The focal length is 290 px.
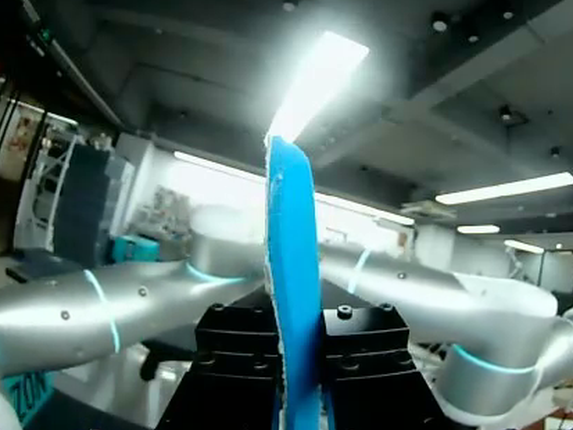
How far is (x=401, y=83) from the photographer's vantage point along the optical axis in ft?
7.51

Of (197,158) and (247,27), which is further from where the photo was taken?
(197,158)

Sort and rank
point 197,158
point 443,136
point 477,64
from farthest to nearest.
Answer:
point 197,158 → point 443,136 → point 477,64

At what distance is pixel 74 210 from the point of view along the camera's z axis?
5.161 ft

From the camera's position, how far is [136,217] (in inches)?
178.62

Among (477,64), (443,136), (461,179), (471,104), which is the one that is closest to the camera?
(477,64)

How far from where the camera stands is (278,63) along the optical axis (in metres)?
2.46

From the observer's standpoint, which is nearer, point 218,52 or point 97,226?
point 97,226

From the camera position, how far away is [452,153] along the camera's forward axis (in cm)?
310.5

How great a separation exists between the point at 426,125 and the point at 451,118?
379 millimetres

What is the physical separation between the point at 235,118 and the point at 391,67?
2385 mm

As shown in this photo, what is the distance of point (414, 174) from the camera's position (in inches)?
161.88

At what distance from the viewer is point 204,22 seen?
81.30 inches

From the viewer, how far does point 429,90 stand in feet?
6.41

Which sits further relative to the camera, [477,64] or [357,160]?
[357,160]

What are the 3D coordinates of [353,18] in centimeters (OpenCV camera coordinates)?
(50.4, -148.8, 183.8)

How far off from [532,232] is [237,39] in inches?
234.75

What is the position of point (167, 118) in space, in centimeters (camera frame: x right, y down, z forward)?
(-204.5, -157.3, 449.2)

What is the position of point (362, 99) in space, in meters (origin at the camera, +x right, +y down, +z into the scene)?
(0.777, -1.167, 2.750)

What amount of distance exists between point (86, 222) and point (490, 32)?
2859 mm

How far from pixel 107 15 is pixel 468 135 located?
3.91 metres

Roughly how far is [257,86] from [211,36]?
88.1 cm

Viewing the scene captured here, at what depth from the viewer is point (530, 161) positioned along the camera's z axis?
8.350 feet
